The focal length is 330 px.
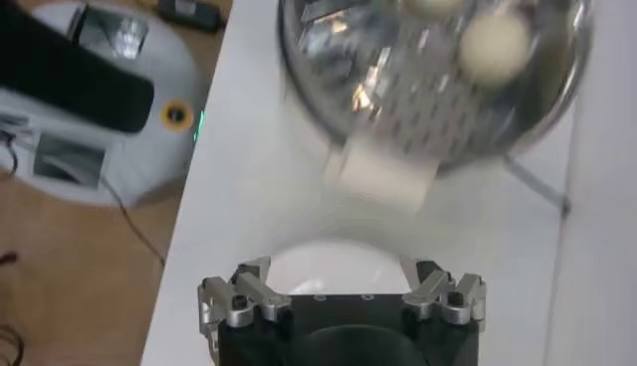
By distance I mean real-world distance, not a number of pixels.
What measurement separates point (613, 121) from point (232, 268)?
63.4 centimetres

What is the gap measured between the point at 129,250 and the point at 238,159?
919 mm

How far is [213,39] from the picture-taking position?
47.53 inches

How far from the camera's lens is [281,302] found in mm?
153

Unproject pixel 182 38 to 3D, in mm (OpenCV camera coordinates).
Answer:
(-507, -552, 1193)

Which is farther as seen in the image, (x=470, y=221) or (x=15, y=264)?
(x=15, y=264)

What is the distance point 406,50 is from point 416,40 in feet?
0.06

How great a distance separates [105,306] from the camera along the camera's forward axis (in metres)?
1.12

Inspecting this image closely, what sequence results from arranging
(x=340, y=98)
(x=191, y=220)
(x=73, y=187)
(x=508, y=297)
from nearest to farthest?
(x=340, y=98), (x=191, y=220), (x=508, y=297), (x=73, y=187)

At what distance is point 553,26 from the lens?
1.091 ft

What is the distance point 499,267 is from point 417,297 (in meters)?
0.43

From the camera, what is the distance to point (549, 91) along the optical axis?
1.039ft

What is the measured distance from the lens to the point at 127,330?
112.3 cm

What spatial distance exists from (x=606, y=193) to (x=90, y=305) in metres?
1.43

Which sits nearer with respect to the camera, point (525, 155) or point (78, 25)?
point (525, 155)

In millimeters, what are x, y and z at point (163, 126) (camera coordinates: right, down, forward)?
(-447, -177, 927)

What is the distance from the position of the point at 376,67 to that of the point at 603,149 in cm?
43.7

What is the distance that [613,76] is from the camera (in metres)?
0.54

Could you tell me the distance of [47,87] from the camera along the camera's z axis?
73.2 cm

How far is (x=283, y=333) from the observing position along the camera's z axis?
14.0cm

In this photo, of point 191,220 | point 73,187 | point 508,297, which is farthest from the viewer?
point 73,187

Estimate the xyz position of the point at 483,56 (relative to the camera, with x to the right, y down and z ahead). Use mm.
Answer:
(166, -136, 334)
